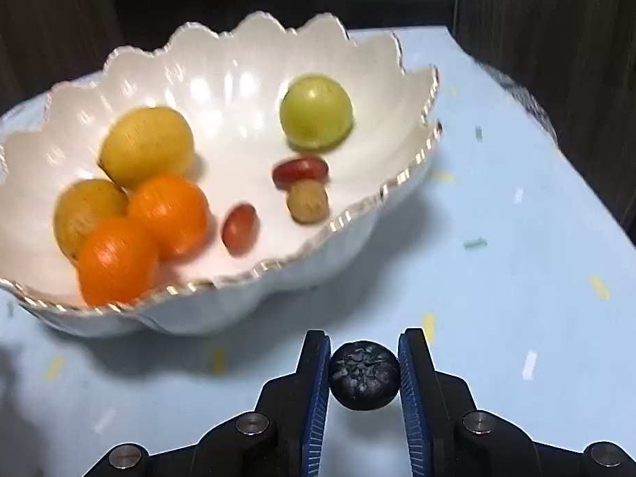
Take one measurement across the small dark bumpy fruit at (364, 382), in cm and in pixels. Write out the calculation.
True size ≈ 2.0 cm
Edge pixels: (364, 340), (364, 411)
Size in pixels = 411 - 340 = 71 px
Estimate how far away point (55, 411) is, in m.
0.15
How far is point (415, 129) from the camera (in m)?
0.21
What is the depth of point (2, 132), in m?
0.34
